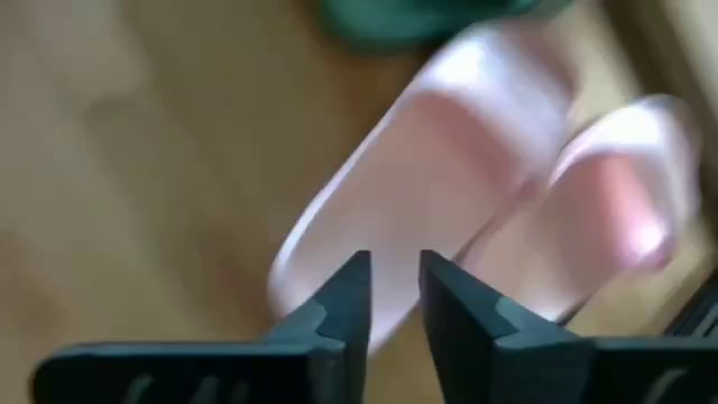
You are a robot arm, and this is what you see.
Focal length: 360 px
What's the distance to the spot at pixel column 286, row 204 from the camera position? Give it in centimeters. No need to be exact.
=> Looks like 21 centimeters.
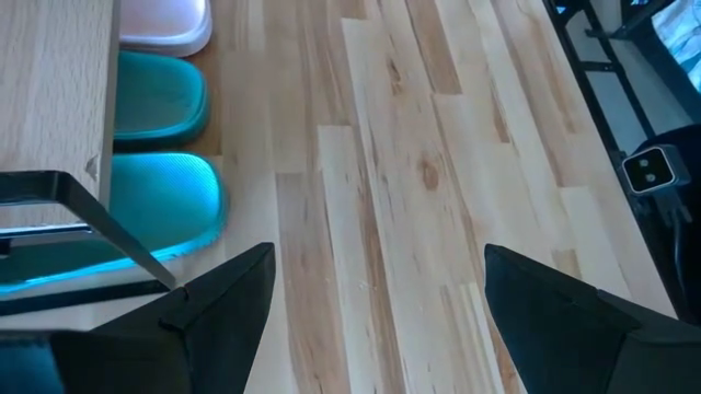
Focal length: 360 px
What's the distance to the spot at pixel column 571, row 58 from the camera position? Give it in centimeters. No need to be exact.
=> Looks like 48 centimeters.
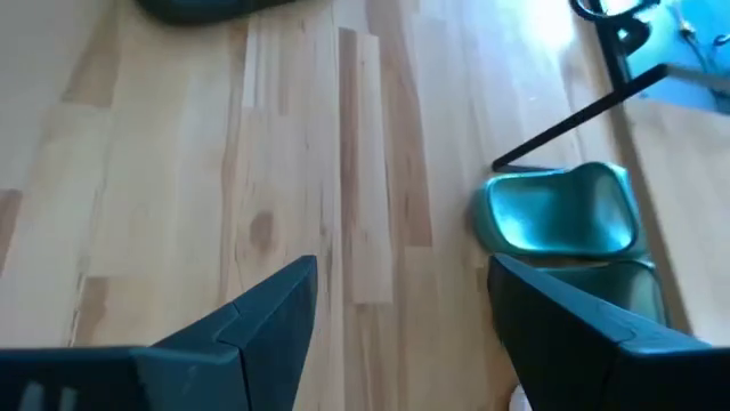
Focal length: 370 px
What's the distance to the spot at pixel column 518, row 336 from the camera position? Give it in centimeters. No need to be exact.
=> Looks like 9 centimeters.
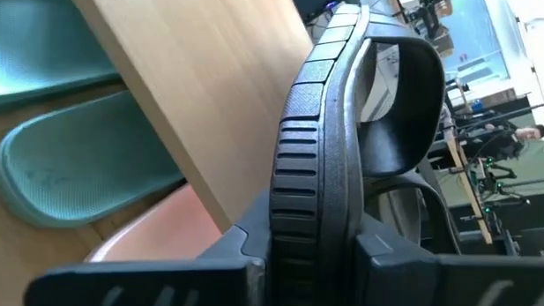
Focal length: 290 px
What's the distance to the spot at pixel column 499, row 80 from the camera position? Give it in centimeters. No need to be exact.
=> Looks like 394 centimeters.
